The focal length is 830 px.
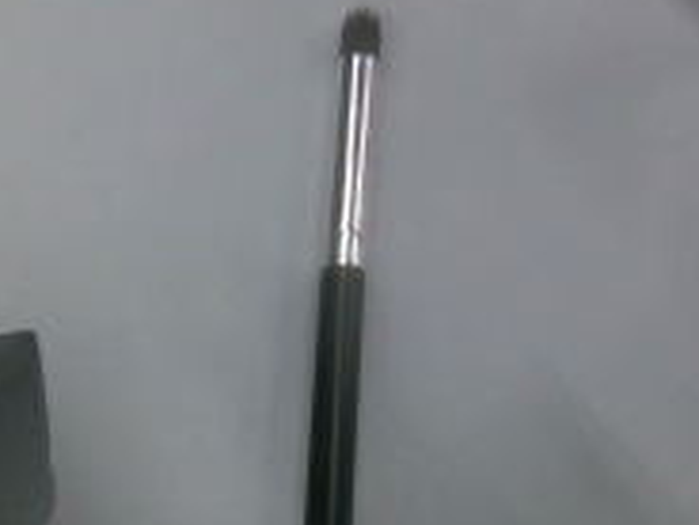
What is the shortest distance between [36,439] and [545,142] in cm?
10.3

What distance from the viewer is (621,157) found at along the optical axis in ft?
0.495

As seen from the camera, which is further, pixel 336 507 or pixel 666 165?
pixel 666 165

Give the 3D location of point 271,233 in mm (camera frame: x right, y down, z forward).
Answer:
(-14, -5, 145)

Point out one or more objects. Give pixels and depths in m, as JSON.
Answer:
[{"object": "brush", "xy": [340, 370], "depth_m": 0.135}]

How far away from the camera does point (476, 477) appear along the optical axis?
0.432 feet

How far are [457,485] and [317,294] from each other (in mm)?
39

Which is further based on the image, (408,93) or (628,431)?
(408,93)

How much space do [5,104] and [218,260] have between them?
5.1 centimetres

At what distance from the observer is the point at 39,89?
15.4 centimetres

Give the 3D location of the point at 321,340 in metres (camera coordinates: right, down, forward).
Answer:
(-0.005, 0.013, 0.138)

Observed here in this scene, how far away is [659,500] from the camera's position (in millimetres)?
131

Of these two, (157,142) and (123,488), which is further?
(157,142)

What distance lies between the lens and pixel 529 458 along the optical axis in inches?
5.22

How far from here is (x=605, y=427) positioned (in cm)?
13.5

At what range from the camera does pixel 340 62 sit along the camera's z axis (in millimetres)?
157

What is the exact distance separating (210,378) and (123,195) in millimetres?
37

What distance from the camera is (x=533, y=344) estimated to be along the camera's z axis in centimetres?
13.9
